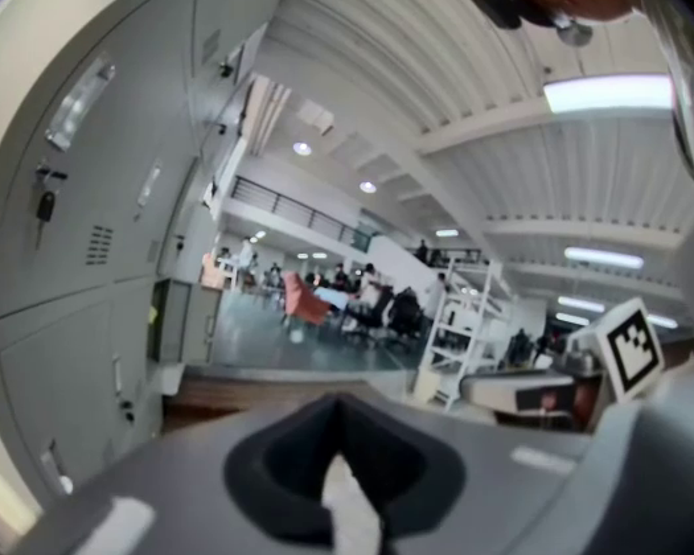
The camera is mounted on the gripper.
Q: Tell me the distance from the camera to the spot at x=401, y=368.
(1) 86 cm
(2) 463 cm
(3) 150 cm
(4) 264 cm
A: (4)
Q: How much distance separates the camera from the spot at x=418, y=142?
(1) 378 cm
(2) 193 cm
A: (2)
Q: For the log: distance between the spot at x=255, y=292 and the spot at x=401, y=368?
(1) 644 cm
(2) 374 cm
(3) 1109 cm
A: (2)
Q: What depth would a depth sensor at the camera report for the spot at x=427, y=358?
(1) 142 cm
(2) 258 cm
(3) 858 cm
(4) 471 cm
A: (2)
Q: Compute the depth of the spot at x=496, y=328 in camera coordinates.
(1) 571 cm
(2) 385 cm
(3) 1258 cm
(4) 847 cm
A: (2)
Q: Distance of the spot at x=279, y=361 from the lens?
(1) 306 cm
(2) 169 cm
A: (2)
